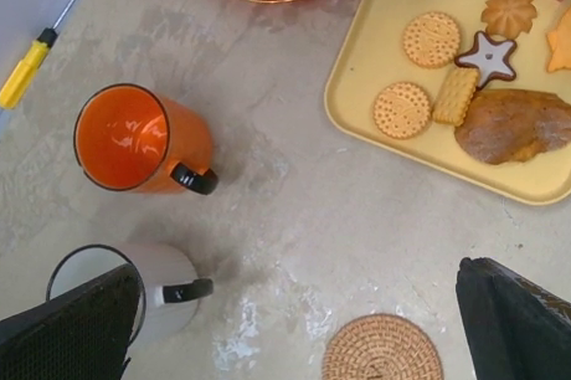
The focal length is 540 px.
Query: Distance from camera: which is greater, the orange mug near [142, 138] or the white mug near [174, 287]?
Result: The orange mug
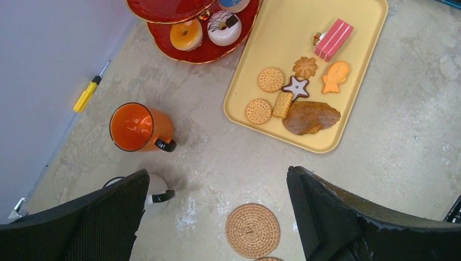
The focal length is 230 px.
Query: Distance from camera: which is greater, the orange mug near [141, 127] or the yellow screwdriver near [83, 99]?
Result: The yellow screwdriver
